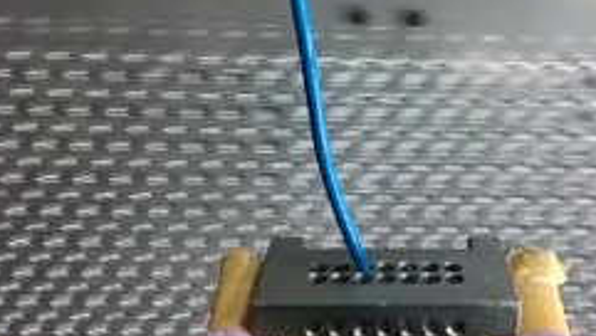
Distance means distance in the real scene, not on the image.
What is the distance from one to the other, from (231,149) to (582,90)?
201 mm

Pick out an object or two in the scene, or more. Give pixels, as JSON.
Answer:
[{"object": "blue cable", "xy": [310, 75]}, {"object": "dark grey connector", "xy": [384, 295]}]

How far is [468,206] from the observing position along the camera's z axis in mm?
433

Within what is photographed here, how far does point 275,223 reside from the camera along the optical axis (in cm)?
44.4

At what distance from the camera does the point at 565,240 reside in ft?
1.44

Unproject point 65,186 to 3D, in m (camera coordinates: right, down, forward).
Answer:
(-0.131, 0.011, 0.441)

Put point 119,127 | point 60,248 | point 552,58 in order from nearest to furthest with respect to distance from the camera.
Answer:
point 552,58 → point 119,127 → point 60,248

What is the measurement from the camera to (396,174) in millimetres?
428

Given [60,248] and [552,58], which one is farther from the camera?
[60,248]

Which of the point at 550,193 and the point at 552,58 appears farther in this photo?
the point at 550,193

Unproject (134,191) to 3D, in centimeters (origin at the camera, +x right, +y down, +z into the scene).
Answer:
(-9.3, 1.3, 44.0)

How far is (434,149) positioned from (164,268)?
17.6 centimetres

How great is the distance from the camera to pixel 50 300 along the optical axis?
18.45 inches

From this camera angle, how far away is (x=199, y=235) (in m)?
0.45

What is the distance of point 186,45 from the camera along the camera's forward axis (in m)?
0.41

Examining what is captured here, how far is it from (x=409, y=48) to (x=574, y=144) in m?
0.11

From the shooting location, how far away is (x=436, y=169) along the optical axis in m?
0.43

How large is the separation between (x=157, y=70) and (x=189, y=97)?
22mm
